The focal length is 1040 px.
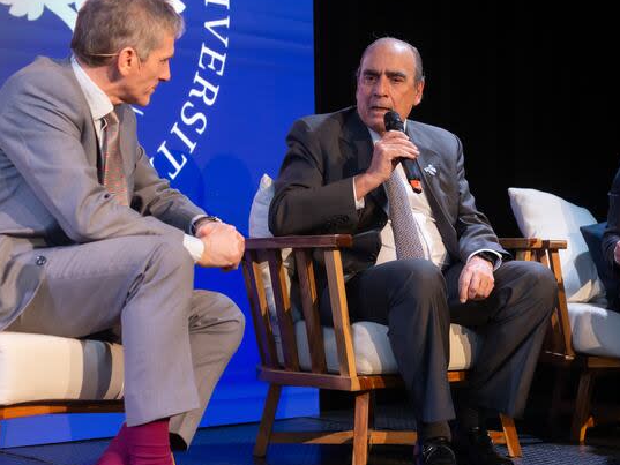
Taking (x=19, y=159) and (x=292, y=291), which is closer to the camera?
(x=19, y=159)

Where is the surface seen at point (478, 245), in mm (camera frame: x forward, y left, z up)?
(3183, -518, -39)

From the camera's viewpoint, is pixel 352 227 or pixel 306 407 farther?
pixel 306 407

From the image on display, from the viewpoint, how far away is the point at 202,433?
3.78 metres

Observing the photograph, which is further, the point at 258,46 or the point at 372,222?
the point at 258,46

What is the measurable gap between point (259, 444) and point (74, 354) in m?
1.14

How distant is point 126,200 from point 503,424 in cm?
140

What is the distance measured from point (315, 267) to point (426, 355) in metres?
0.48

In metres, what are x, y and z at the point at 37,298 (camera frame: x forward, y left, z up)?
(2.28, 0.59, -0.14)

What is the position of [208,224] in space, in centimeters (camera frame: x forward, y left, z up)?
(255, 25, 2)

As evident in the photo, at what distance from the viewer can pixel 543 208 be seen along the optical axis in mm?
4000

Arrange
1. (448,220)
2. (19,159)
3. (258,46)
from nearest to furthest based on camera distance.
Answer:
(19,159) → (448,220) → (258,46)

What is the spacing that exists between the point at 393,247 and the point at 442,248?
0.19m

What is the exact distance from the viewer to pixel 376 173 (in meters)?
2.99

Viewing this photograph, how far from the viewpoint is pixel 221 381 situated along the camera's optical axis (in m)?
3.91

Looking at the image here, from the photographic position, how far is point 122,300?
221 centimetres

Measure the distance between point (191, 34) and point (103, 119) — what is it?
4.52 ft

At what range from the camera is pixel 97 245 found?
7.44 feet

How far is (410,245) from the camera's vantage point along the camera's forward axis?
318 cm

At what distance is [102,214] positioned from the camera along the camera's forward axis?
2292 mm

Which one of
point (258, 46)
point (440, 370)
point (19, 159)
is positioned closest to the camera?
point (19, 159)

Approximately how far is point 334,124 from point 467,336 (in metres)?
0.79

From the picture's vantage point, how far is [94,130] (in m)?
2.45
